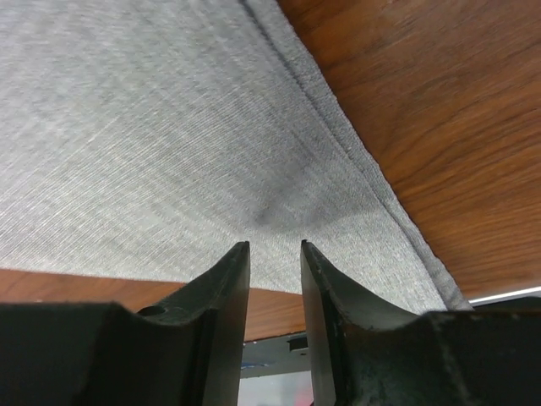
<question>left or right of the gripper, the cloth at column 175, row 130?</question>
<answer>Left.</answer>
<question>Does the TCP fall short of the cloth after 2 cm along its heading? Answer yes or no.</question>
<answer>No.</answer>
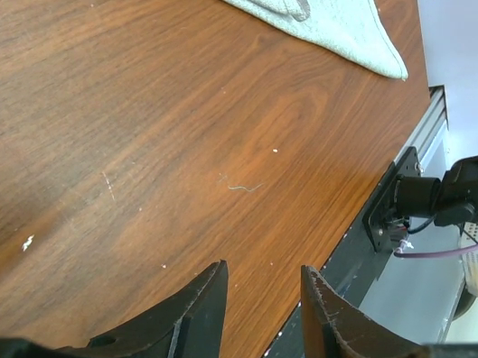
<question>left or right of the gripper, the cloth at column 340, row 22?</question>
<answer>Right.</answer>
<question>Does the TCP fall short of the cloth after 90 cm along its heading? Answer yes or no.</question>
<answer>No.</answer>
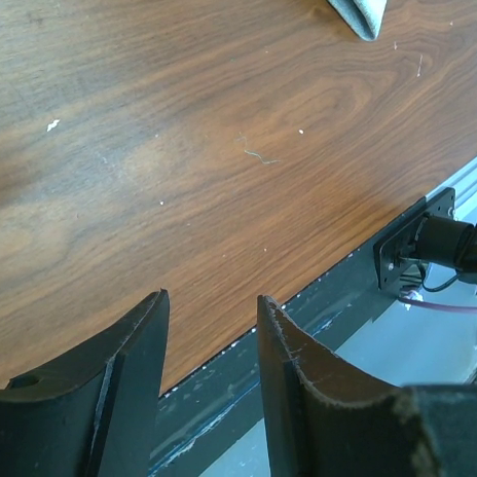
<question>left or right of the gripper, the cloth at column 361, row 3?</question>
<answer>Right.</answer>
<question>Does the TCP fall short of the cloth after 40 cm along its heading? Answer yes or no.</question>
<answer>No.</answer>
